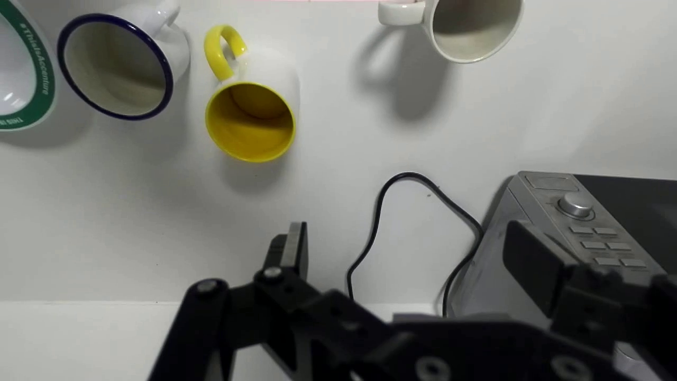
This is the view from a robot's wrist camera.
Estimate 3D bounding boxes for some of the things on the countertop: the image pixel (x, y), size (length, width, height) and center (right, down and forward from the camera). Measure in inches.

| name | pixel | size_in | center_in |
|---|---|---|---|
| yellow and white mug | [252, 115] | [4.8, 3.3, 3.8] | [-3.2, -4.0, 14.1] |

